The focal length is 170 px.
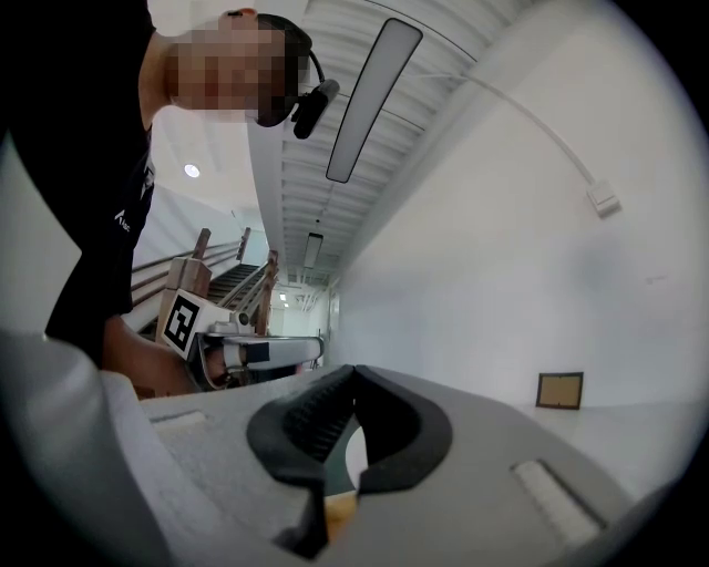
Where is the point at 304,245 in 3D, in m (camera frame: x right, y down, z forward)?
(-1.001, -0.728, 3.210)

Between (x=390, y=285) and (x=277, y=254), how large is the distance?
95.34 inches

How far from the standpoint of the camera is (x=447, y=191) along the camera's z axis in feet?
2.957

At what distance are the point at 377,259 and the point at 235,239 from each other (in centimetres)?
460.4

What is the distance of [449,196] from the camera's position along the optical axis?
883 millimetres

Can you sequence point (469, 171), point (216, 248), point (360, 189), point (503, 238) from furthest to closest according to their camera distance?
point (216, 248), point (360, 189), point (469, 171), point (503, 238)

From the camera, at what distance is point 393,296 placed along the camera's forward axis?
1406 millimetres

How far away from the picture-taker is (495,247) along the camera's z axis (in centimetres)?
59.9

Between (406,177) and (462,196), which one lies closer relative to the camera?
(462,196)

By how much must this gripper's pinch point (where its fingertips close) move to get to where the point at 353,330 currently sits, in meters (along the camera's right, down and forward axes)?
(0.001, 0.623, 2.148)

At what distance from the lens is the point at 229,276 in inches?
141.73

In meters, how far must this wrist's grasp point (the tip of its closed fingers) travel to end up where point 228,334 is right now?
0.141

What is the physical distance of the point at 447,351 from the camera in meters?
0.792

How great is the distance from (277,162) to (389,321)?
187.9 centimetres

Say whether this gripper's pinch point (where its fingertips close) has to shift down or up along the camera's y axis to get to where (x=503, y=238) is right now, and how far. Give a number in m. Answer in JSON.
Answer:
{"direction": "up", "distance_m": 0.238}

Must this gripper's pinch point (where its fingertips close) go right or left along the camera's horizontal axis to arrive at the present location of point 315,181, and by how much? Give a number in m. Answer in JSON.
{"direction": "left", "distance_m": 0.452}

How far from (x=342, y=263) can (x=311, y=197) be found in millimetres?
1560

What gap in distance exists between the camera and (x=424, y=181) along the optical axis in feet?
3.658

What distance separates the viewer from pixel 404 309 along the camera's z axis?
4.023ft

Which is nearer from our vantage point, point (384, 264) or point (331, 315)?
point (384, 264)

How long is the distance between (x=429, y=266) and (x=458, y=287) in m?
0.272

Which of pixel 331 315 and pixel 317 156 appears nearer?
pixel 317 156

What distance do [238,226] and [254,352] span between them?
5593 mm

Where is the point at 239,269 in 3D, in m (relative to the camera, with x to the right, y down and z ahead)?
(-3.217, -0.341, 4.159)

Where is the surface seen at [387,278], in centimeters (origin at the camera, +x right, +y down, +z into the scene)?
(31.0, -3.1, 155.9)

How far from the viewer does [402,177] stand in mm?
1443

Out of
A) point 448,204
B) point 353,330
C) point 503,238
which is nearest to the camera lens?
point 503,238
